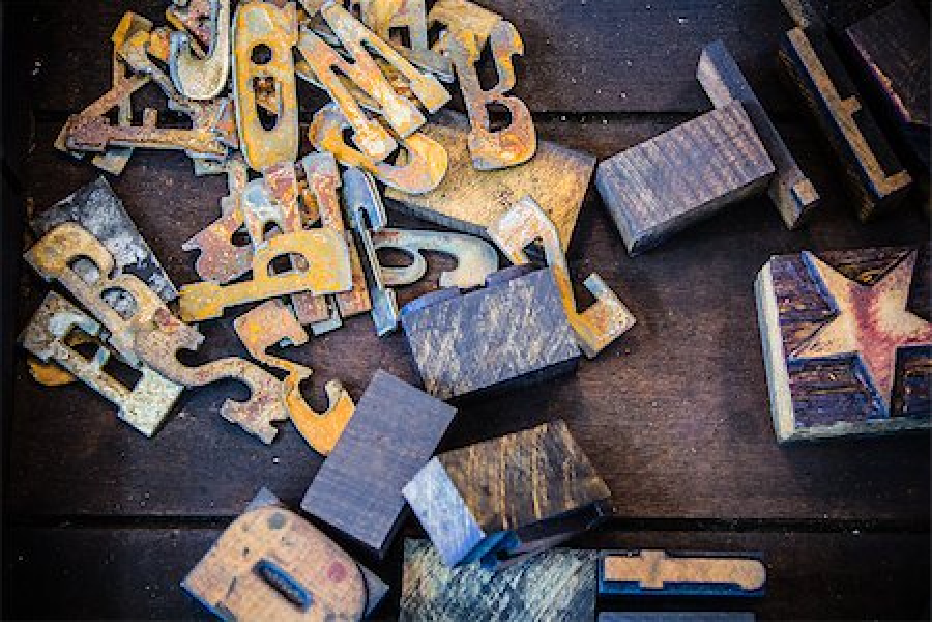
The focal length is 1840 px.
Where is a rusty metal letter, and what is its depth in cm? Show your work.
Location: (152, 328)
Edges: (40, 239), (274, 428)
Size in the image = sqrt((274 - 40)**2 + (428 - 239)**2) = 301 px
Physical size ~ 7.7 cm
Depth = focal length * physical size / size in the image = 1840 * 7.7 / 301 = 47.1 cm
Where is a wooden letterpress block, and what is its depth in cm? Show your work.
Location: (508, 496)
Edges: (417, 515), (599, 477)
Size in the image = sqrt((599 - 417)**2 + (515 - 477)**2) = 186 px
Physical size ~ 4.4 cm
Depth = focal length * physical size / size in the image = 1840 * 4.4 / 186 = 43.5 cm
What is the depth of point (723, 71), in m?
0.49
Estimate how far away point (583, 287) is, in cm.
48.2
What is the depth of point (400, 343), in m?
0.48
